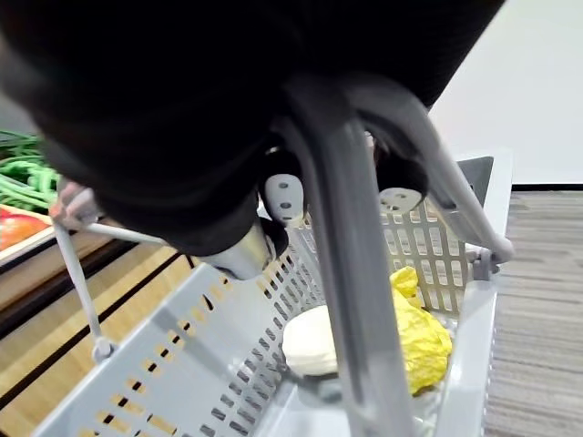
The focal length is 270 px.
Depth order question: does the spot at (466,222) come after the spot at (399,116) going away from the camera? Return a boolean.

true

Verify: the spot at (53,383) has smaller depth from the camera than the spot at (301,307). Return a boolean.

false

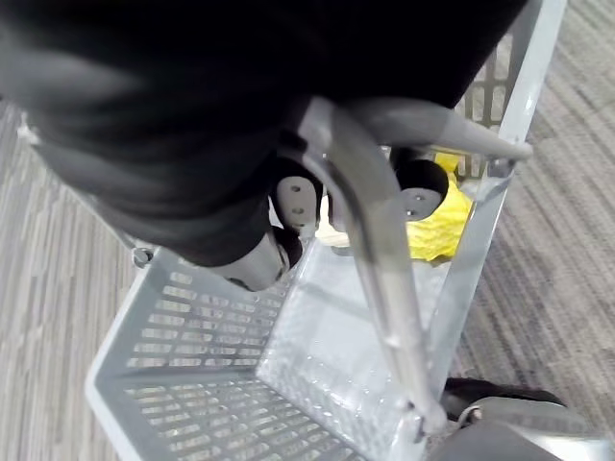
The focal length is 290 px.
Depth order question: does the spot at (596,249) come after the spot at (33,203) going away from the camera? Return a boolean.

false

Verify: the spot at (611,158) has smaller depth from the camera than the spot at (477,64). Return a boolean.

false

